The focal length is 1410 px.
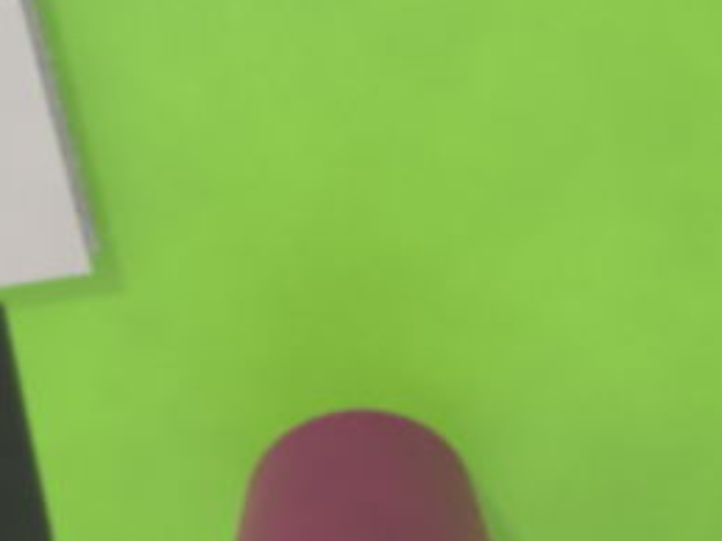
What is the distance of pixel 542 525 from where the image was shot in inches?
11.82

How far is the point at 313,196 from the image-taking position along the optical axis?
0.262 meters

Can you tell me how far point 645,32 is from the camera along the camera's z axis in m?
0.248

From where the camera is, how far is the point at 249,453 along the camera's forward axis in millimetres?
289

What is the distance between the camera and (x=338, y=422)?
0.920 ft

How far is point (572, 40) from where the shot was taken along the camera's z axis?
24.8 centimetres
